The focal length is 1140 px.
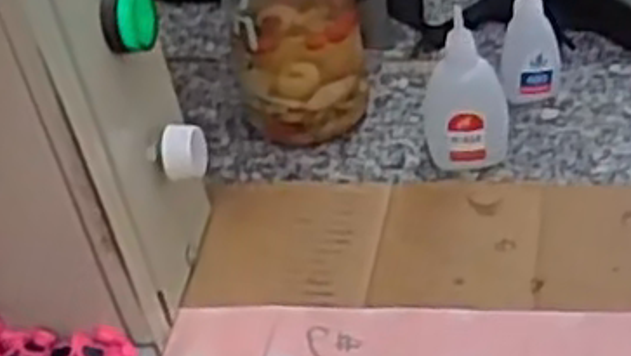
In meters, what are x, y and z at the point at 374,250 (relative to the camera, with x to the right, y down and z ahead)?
(0.029, 0.036, 0.564)

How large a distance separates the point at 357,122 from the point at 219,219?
0.331 ft

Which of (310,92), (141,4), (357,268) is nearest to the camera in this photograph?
(141,4)

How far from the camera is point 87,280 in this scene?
20.00 inches

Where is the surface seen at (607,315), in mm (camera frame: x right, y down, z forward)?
(131, 62, 502)

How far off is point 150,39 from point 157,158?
6.1 cm

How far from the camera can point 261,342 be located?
527mm

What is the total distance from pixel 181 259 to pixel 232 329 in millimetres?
51

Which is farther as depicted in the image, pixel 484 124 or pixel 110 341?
pixel 484 124

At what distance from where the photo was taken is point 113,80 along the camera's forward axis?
1.630 feet

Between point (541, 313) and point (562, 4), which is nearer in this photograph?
point (541, 313)

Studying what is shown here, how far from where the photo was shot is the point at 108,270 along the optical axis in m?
0.499

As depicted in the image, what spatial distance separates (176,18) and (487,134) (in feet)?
0.931

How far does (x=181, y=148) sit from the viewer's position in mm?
525

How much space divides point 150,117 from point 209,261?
9.0 centimetres

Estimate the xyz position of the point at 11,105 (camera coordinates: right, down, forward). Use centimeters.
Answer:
(-11.1, -2.7, 44.1)

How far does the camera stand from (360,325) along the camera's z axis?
1.737ft

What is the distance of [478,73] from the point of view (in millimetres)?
584

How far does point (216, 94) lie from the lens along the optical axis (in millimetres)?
716

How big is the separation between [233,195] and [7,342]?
0.510 ft

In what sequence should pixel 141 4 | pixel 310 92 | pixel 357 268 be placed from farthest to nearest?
pixel 310 92 → pixel 357 268 → pixel 141 4

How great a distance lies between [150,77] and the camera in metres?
0.512
